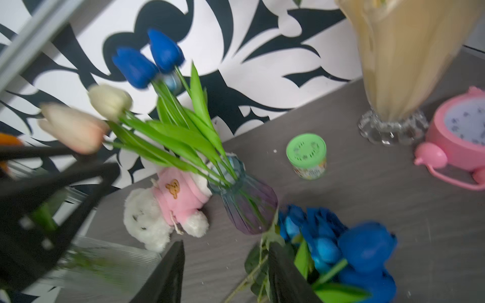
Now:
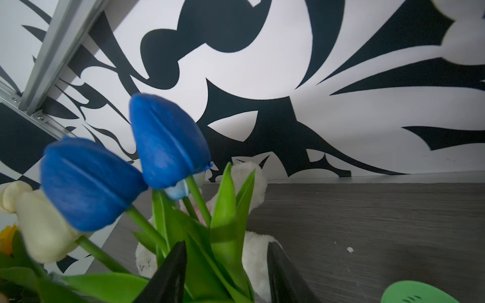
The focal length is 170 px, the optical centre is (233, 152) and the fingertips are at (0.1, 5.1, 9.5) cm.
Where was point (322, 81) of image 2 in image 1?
[234, 55]
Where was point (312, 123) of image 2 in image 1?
[237, 85]
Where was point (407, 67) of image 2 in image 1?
[270, 40]
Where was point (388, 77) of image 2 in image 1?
[265, 47]
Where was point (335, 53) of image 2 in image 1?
[235, 36]
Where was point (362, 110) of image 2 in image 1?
[260, 70]
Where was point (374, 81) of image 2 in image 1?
[260, 50]
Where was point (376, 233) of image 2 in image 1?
[285, 137]
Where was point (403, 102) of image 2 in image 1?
[277, 61]
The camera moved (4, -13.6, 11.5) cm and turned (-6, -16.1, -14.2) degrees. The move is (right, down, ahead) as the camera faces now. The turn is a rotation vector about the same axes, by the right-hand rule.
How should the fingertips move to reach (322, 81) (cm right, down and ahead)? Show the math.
Match in image 1: (234, 55)
Lens distortion: small, but non-square pixels can throw off triangulation
Depth by eye ≈ 22.7 cm
Right of the camera ≈ 11.9 cm
Down from the camera ≈ -8.9 cm
From the fingertips = (right, down, depth) − fingertips = (11.9, -8.9, 22.7) − (0.1, 5.1, 9.5) = (11.8, -14.0, 13.2) cm
Between the fingers? no
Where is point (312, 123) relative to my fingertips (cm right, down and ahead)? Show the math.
Match in image 1: (237, 85)
Lens distortion: small, but non-square pixels can throw off triangulation
Depth by eye ≈ 27.5 cm
Right of the camera ≈ 12.8 cm
Down from the camera ≈ -4.5 cm
From the fingertips = (right, down, depth) − fingertips = (12.8, -4.5, 27.5) − (0.1, 5.1, 9.5) = (12.7, -9.6, 18.0) cm
Between the fingers? no
